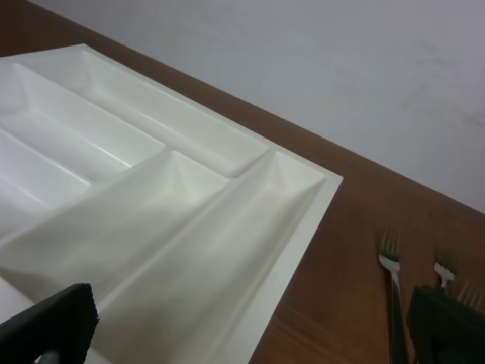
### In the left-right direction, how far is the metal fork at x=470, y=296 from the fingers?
The lateral shift required before the jaws line up with the metal fork at x=470, y=296 is 25.6 cm to the right.

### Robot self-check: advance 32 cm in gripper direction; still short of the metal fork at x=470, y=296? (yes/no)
no

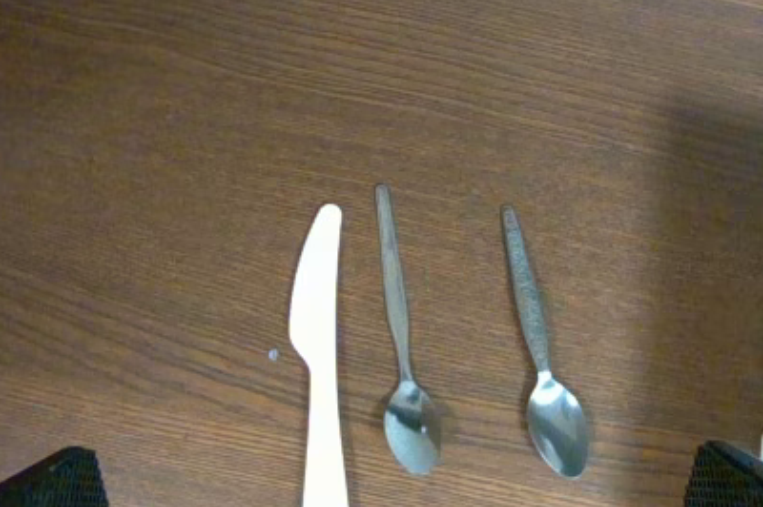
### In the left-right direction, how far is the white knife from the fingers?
The lateral shift required before the jaws line up with the white knife is 4.3 cm to the left.

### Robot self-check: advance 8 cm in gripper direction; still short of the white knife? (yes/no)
yes

